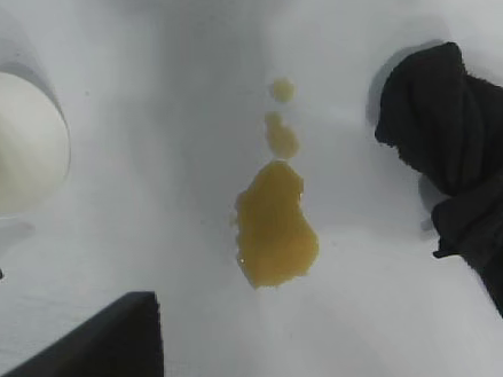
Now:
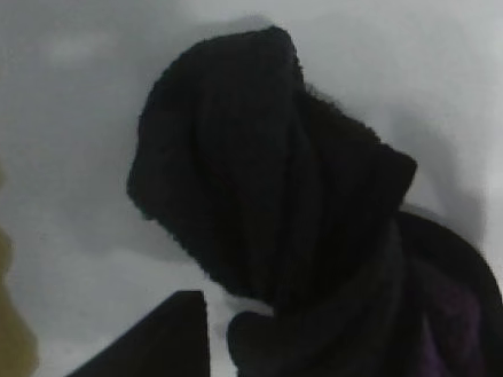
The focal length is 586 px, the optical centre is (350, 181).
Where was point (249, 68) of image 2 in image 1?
[441, 62]
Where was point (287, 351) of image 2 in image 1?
[469, 212]
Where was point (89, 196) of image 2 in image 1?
[345, 152]
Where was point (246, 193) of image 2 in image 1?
[444, 125]
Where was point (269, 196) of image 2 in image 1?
[456, 126]
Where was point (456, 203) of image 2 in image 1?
out of view
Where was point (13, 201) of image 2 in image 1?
[303, 158]
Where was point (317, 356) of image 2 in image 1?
[487, 212]
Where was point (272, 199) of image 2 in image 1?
[458, 127]
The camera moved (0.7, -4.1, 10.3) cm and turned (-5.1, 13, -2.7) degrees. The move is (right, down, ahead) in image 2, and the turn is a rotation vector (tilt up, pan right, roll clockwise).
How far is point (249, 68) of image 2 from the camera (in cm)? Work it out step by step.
Same point in image 1: (441, 62)
Lens distortion: small
With the camera's turn undone = (441, 62) rotated by (5.1, -13, 2.7) degrees = (315, 9)
Shift in x = 315 − 249 = 66 px
Pixels from centre = 315 − 350 = -35 px
Depth = (focal length × move right − pixels from centre × move ahead) ÷ shift = (586 × 0.7 − (-35) × 10.3) ÷ 66 = (410.2 − (-360.5)) ÷ 66 = 770.7 ÷ 66 = 11.7 cm
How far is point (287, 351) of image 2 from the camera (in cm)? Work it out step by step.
Same point in image 1: (469, 212)
Lens distortion: small
With the camera's turn undone = (469, 212) rotated by (5.1, -13, 2.7) degrees = (334, 162)
Shift in y = 162 − 351 = -189 px
Pixels from centre = 162 − 181 = -19 px
Depth = (focal length × move down − pixels from centre × move ahead) ÷ shift = (586 × (-4.1) − (-19) × 10.3) ÷ (-189) = (-2402.6 − (-195.7)) ÷ (-189) = -2206.9 ÷ (-189) = 11.7 cm
